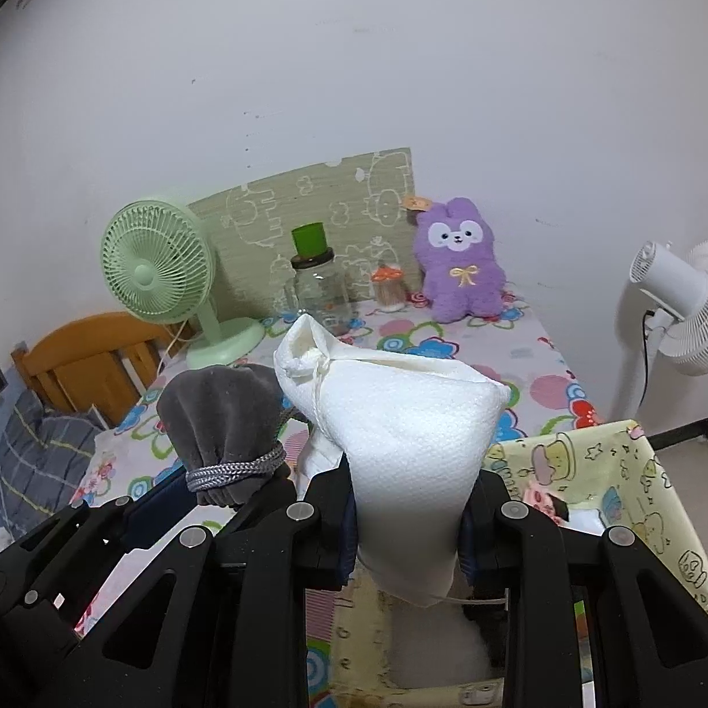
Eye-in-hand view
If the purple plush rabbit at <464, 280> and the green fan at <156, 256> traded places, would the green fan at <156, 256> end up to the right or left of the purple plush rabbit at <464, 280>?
Right.
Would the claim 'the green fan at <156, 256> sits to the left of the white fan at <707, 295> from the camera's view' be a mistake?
No.
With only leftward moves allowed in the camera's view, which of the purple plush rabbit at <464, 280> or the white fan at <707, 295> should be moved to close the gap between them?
The white fan.
